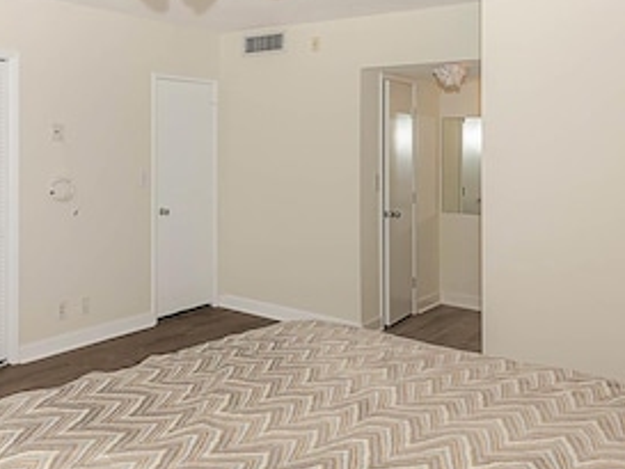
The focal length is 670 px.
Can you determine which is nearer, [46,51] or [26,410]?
[26,410]

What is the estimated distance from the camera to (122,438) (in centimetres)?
183

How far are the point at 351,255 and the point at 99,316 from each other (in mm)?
1987

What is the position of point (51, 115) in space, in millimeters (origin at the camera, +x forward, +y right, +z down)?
(4354, -1803, -813)

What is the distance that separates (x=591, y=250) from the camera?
3.89 meters

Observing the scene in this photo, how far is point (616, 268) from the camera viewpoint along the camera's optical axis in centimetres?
386

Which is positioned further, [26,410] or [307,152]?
[307,152]

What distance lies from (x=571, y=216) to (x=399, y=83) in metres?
2.28

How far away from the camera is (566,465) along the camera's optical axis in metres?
1.97

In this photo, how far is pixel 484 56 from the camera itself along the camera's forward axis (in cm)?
396

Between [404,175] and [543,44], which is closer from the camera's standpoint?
[543,44]

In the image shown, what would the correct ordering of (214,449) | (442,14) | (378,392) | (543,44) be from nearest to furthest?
(214,449)
(378,392)
(543,44)
(442,14)

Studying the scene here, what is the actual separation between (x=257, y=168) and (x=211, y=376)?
3.57 m

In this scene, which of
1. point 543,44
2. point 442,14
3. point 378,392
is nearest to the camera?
point 378,392

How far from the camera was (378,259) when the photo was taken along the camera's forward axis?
222 inches

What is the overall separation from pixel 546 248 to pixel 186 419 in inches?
101

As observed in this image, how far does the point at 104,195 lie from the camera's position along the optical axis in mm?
4862

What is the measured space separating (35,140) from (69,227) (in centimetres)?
70

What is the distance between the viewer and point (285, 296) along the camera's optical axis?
582cm

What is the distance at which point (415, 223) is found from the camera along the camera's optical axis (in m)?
6.24

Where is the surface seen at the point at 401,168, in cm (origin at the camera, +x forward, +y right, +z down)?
(587, 69, -57)

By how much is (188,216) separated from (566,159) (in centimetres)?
302

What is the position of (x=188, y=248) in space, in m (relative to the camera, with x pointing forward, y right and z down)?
(5.80, -1.08, 0.12)
